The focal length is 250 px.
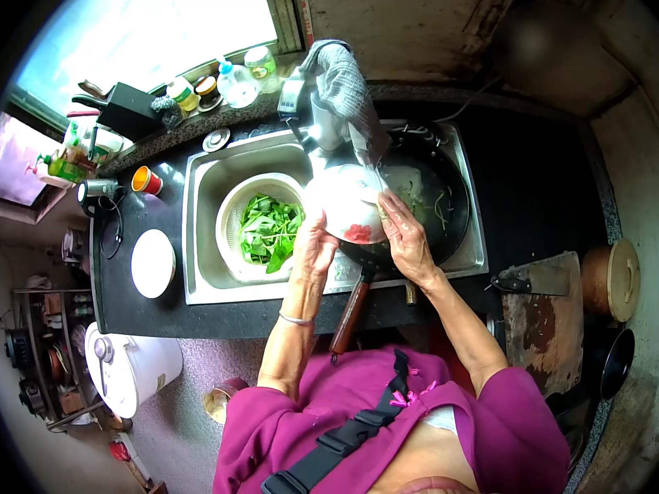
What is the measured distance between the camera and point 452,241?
0.540 metres

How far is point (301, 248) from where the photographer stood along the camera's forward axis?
365 millimetres

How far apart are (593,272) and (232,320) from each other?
0.957 meters

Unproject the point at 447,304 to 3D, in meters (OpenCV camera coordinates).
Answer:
(0.174, 0.084, 0.336)

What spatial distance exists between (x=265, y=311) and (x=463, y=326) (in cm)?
41.8

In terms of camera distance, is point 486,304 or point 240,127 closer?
point 486,304

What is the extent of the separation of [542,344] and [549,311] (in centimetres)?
9.0

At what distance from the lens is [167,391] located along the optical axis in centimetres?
133.6

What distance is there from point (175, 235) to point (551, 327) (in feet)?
3.411

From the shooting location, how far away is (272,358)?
0.359 metres

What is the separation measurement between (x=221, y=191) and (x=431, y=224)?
0.598 meters

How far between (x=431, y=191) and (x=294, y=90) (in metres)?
0.433

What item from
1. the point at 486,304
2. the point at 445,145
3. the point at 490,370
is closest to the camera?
the point at 490,370

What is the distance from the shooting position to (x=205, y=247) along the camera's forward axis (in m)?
0.654

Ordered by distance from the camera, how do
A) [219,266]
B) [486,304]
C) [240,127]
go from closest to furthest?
[486,304] → [240,127] → [219,266]

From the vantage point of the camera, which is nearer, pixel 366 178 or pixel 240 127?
pixel 366 178

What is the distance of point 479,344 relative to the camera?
315mm

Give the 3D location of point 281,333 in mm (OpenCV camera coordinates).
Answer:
(-74, 130, 363)

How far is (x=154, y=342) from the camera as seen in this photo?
1198mm

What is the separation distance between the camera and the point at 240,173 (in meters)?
0.680

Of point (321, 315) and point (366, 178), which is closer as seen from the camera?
point (366, 178)

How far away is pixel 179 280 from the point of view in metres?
0.580

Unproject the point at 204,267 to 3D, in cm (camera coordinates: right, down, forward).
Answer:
(-35.0, 5.3, 63.9)
